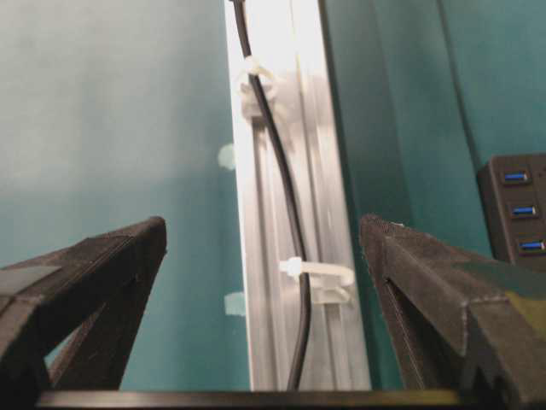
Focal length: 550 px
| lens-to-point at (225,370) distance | 30.2cm. |
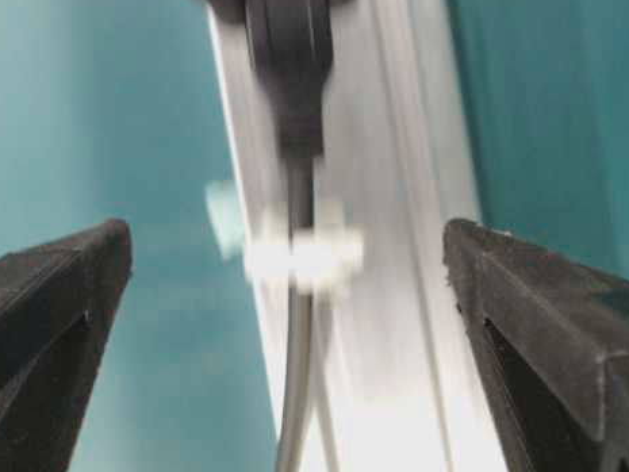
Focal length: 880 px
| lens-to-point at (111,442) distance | 24.8cm. |
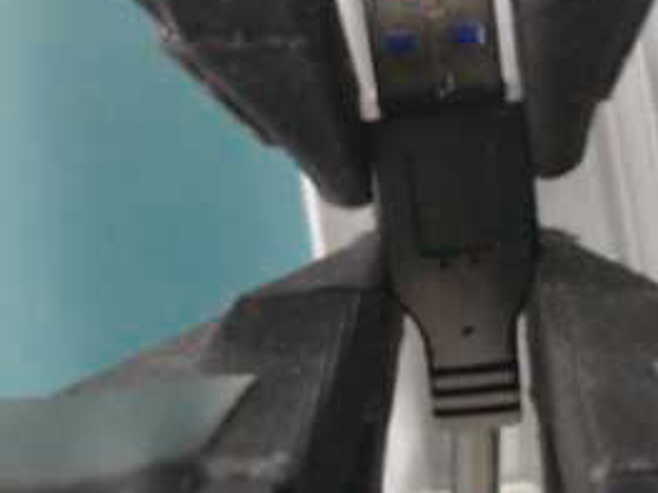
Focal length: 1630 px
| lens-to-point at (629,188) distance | 22.8cm. |
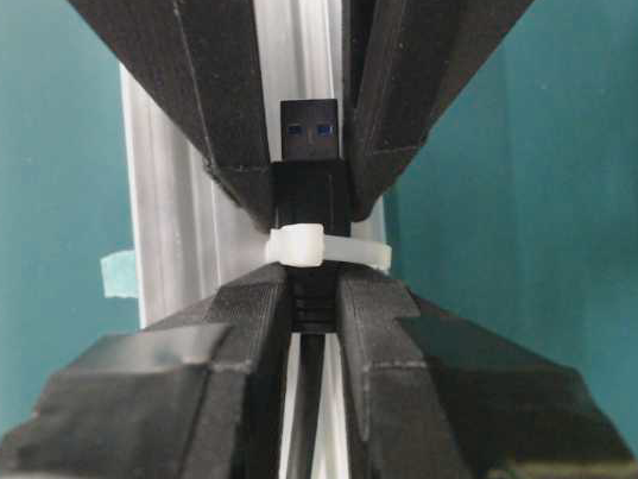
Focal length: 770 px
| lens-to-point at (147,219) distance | 18.1cm. |
